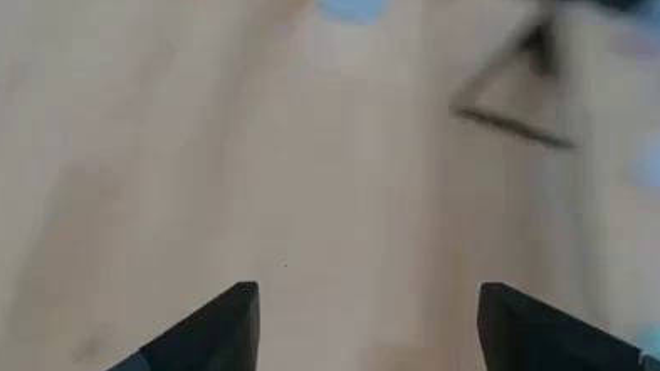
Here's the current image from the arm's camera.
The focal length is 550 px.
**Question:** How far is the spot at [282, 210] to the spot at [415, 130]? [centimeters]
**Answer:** 16.5 centimeters

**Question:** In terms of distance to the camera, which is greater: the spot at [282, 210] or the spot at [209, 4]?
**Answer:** the spot at [209, 4]

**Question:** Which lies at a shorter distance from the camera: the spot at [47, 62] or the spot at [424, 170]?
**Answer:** the spot at [47, 62]

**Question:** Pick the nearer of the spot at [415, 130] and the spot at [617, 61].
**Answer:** the spot at [617, 61]

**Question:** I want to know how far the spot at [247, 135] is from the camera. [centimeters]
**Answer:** 44.6 centimeters

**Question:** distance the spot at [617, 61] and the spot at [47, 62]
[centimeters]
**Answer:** 43.1 centimeters

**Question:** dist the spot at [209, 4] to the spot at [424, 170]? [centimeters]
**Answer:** 24.5 centimeters

